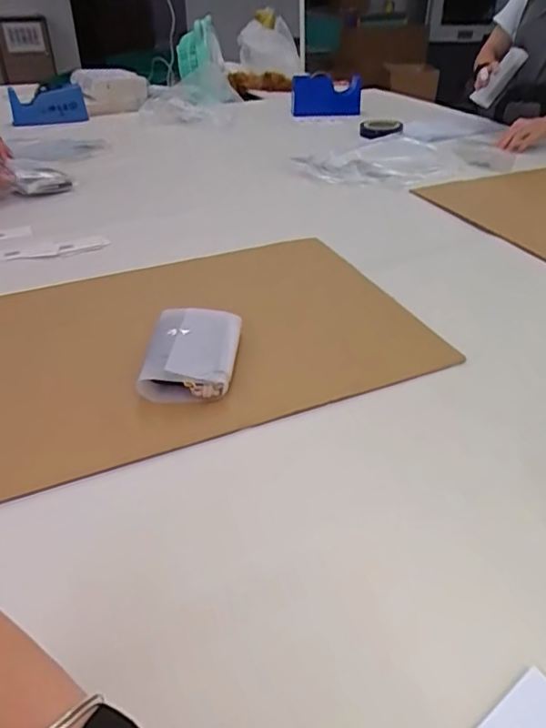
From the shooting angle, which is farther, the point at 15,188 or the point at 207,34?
the point at 207,34

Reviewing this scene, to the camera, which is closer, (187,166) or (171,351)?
(171,351)

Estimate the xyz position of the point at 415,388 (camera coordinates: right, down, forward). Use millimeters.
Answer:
(153, 26, 586)

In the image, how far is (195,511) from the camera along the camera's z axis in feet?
1.496

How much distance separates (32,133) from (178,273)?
89.2 cm

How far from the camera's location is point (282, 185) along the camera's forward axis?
114.3 cm

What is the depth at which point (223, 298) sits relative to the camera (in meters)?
0.725

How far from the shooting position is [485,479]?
0.481 meters

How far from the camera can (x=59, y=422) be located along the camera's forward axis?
634mm

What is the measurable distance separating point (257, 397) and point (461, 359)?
0.240 m

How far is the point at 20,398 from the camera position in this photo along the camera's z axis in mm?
630

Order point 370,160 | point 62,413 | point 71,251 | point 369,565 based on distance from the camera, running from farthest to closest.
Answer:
point 370,160, point 71,251, point 62,413, point 369,565

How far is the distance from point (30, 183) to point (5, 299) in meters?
0.355

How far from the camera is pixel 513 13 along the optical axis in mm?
1413

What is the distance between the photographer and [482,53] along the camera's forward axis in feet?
4.885

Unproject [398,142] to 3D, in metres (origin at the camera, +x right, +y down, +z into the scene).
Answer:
(0.285, -0.504, 1.239)

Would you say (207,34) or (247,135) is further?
(207,34)

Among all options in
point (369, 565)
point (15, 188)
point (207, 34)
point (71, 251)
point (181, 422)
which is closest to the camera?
point (369, 565)

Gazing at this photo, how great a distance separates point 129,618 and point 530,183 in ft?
3.585

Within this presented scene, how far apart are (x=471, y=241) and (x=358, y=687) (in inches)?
25.06

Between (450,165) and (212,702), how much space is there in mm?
1176

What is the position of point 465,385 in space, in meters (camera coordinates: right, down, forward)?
(0.208, 0.023, 0.588)

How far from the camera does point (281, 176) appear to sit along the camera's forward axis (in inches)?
45.99
